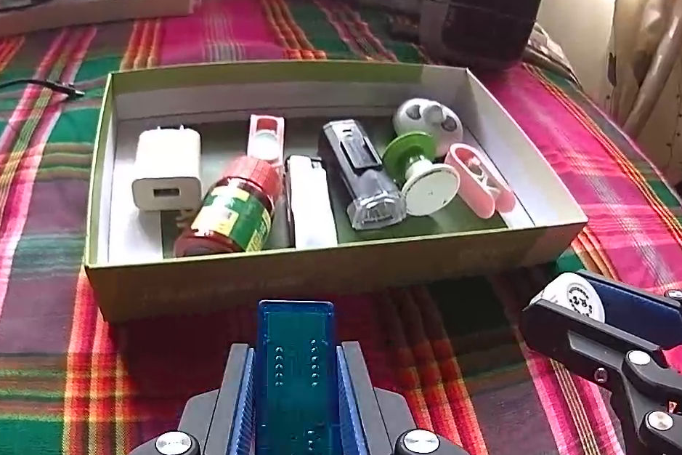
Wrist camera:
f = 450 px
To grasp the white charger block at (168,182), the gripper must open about 3.0 centimetres.
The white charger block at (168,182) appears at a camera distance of 20.1 centimetres.
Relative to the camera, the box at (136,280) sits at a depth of 15.2 centimetres.
